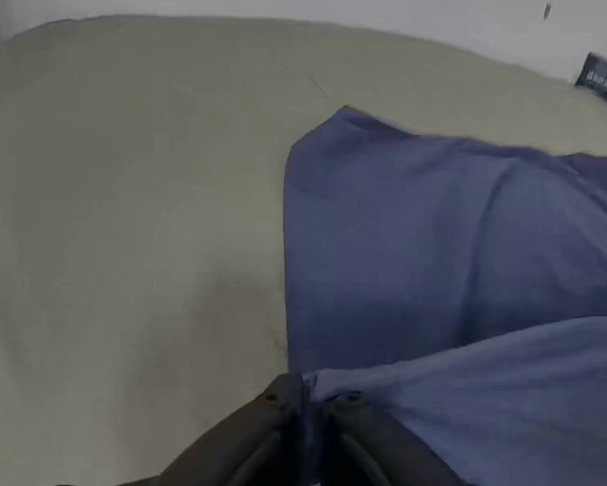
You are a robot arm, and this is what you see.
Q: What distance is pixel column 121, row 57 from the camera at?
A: 461mm.
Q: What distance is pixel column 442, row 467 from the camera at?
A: 62mm.
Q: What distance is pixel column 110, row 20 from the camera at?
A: 635mm.
